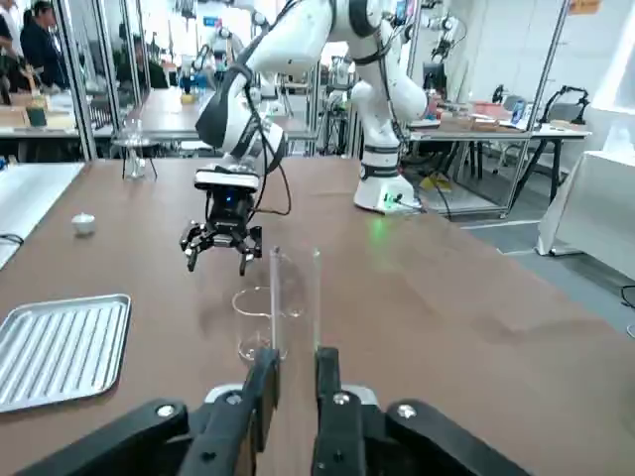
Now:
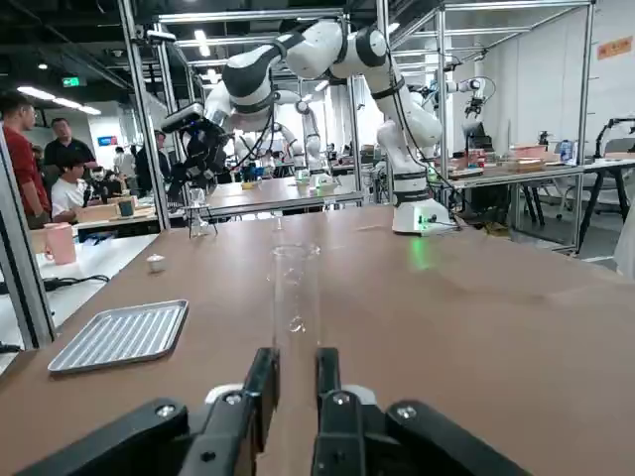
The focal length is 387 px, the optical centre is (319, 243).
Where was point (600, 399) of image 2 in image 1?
out of view
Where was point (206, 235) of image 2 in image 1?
[143, 178]
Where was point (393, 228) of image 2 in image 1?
[355, 200]
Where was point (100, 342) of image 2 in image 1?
[20, 359]
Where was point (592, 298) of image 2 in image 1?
[553, 335]
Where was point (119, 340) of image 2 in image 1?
[46, 357]
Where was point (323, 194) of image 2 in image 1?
hidden
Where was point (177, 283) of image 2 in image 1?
[113, 258]
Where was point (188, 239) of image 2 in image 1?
[120, 181]
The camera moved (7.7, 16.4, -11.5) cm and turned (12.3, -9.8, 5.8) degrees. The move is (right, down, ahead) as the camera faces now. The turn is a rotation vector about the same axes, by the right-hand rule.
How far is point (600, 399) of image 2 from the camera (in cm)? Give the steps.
Same point in image 1: out of view, so can't triangulate
Estimated depth ≈ 44.9 cm
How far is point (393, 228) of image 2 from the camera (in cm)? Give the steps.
Same point in image 1: (355, 200)
Lens distortion: small
Without the rotation = (355, 200) rotated by (-12.3, 9.8, -5.8) degrees = (423, 276)
Disparity in y = 276 - 228 = 48 px
Pixels from centre = 276 - 243 = 33 px
Depth = (focal length * move down - pixels from centre * move ahead) / disparity = (387 * 16.4 - 33 * (-11.5)) / 48 = (6346.8 - (-379.5)) / 48 = 6726.3 / 48 = 140.1 cm
